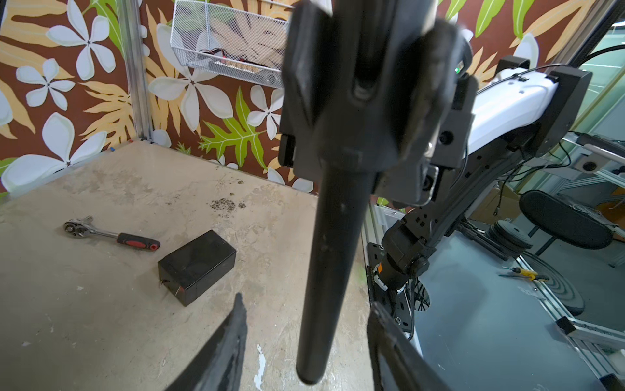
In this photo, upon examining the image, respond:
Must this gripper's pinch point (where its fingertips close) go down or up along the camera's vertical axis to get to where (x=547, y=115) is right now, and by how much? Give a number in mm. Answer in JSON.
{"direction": "up", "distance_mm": 139}

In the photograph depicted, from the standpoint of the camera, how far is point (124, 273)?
36.0 cm

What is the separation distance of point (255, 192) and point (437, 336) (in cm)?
52.6

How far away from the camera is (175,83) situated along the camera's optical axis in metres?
0.645

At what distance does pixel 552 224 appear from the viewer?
3.537 feet

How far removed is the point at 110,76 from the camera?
22.56 inches

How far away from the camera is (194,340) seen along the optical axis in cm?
31.7

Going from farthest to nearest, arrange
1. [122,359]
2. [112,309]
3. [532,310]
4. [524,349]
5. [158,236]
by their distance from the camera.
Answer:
[532,310] > [524,349] > [158,236] > [112,309] > [122,359]

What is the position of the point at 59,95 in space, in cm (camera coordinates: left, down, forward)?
(54.3, -19.5, 47.1)

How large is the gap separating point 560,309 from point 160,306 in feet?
3.193

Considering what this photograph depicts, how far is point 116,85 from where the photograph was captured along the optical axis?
0.595 metres

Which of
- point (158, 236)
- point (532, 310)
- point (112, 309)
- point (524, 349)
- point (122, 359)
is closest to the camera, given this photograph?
point (122, 359)

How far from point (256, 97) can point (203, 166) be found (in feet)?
0.807

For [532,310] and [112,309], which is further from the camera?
[532,310]

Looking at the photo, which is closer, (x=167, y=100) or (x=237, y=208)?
(x=237, y=208)

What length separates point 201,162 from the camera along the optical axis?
0.663 metres

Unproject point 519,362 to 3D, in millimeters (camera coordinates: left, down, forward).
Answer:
(-422, 321, 440)

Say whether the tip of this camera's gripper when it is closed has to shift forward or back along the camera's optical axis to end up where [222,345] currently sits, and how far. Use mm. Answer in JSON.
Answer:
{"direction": "back", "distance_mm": 26}

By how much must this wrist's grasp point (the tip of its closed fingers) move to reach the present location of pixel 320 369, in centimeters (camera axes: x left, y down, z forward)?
(-0.4, 2.7, 0.7)

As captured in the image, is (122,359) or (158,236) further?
(158,236)

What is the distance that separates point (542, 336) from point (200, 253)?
77.7 cm

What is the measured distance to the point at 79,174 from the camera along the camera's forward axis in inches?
19.51

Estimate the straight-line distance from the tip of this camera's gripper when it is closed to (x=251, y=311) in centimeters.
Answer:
32.4

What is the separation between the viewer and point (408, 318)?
436 mm

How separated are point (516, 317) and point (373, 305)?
690mm

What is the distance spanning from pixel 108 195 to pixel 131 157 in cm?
16.2

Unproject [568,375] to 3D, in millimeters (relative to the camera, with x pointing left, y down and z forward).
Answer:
(-533, 354, 450)
